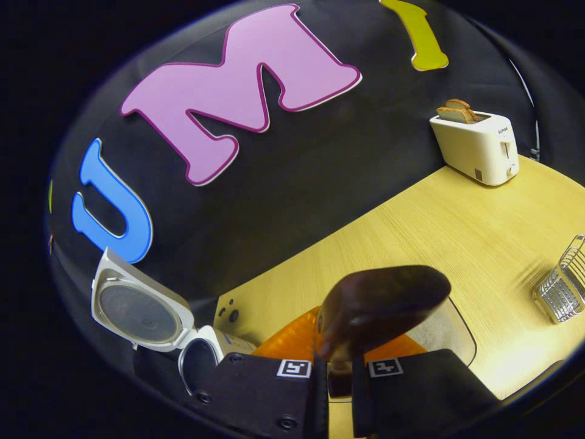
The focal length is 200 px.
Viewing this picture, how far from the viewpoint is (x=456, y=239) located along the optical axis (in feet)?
0.878

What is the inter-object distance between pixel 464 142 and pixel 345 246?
16.05 inches

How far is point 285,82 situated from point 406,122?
0.281 m

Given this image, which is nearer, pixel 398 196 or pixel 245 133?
pixel 245 133

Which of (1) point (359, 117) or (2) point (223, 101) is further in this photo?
(1) point (359, 117)

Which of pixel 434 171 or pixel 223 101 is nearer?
pixel 223 101

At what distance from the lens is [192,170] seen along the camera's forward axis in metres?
0.315

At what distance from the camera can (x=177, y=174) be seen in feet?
1.019

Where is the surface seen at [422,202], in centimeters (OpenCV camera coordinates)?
(31.5, -5.0, 39.6)

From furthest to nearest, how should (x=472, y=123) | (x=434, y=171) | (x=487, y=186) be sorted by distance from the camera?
(x=434, y=171)
(x=487, y=186)
(x=472, y=123)

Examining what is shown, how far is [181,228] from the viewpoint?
385 mm

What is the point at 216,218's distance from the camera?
0.400 meters

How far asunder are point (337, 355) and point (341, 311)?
36 mm

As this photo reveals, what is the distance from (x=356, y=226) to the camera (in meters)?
0.498

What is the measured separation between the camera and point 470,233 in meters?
0.251

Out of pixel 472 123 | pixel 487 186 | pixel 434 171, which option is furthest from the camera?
pixel 434 171

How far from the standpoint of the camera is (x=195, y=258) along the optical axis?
1.493 ft

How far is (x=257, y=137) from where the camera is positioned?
0.310 metres

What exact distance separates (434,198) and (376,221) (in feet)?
0.550

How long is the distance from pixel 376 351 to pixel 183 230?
0.436m

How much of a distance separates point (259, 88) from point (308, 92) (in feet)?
0.264

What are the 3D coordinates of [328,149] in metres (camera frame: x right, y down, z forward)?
(0.066, -0.157, 0.356)

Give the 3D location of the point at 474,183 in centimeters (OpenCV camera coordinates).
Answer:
(42.8, -10.7, 30.6)
